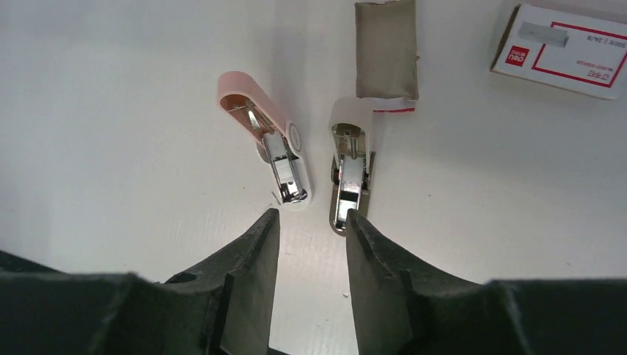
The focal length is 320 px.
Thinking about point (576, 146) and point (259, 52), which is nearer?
point (576, 146)

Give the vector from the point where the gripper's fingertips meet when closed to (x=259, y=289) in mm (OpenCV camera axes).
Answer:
(-14, 14, -62)

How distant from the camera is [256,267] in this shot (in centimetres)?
8.4

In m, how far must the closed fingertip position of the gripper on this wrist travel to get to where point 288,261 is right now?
0.122

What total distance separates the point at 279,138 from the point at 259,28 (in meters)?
0.086

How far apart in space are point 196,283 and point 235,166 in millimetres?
198

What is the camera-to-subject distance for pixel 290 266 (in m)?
0.259

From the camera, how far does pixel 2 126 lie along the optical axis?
1.027ft

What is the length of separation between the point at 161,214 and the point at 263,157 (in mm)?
123

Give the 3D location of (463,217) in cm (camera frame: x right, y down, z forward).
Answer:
(10.2, 2.7, 22.0)

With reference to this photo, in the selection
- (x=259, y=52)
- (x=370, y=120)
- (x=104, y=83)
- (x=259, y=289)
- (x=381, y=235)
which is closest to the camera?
(x=259, y=289)

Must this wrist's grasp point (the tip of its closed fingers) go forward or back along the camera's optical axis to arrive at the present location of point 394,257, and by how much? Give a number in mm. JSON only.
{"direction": "back", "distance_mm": 62}

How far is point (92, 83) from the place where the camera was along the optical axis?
28.0cm

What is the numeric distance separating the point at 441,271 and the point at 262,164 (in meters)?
0.191

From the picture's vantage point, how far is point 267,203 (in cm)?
25.5

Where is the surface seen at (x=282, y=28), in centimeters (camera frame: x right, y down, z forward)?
(-2.5, -10.9, 23.1)

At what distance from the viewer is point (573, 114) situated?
194mm

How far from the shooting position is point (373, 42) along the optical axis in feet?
0.702

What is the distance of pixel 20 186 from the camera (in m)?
0.319

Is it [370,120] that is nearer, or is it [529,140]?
[370,120]

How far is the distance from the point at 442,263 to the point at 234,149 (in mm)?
181

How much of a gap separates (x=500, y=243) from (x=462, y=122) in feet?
0.286

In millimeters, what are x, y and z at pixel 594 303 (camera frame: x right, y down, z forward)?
(29, 13, 33)

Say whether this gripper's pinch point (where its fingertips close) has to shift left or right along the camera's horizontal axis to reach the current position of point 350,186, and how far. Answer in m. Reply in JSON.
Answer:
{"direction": "right", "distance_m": 0.025}

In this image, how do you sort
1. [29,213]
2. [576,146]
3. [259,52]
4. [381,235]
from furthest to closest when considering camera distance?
[29,213] > [259,52] > [576,146] > [381,235]

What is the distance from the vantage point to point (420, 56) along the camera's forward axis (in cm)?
21.1

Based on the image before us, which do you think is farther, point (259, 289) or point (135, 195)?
point (135, 195)
